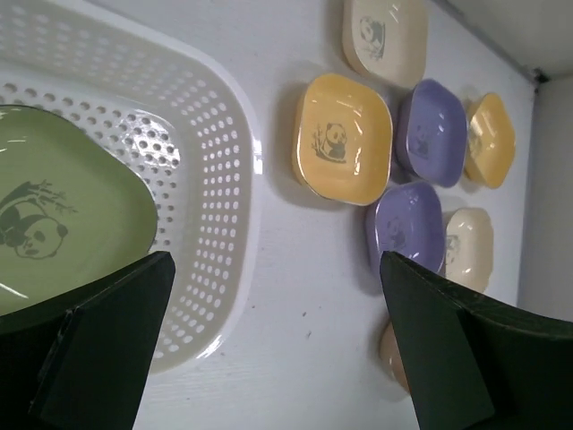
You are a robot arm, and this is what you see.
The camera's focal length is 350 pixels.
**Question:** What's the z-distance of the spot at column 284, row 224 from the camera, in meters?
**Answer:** 0.396 meters

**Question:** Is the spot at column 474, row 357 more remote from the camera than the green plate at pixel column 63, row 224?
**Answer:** No

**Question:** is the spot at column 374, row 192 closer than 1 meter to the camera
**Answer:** Yes

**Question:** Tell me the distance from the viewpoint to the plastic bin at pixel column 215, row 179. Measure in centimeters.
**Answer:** 29.6 centimeters

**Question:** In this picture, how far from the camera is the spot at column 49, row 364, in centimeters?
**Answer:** 7.4 centimeters

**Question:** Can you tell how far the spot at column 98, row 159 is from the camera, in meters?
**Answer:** 0.285 meters

